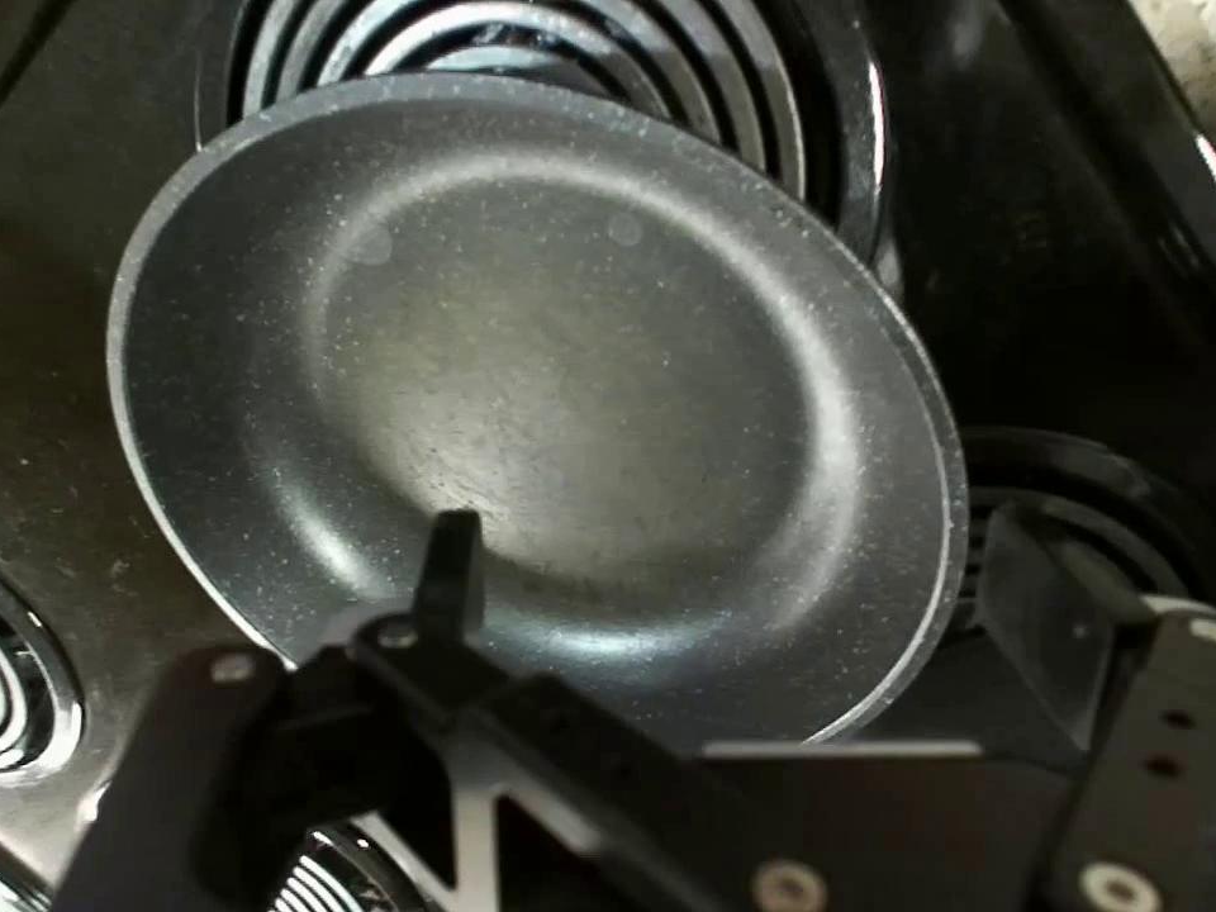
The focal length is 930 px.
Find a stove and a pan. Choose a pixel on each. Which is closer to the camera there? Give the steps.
Stove: at (973, 124), depth ≈ 26.9 cm
Pan: at (478, 302), depth ≈ 32.0 cm
Compare the depths: 26.9 < 32.0
Closer to the camera: stove
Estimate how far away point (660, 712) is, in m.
0.34
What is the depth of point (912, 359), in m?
0.24
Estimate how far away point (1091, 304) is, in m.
0.28
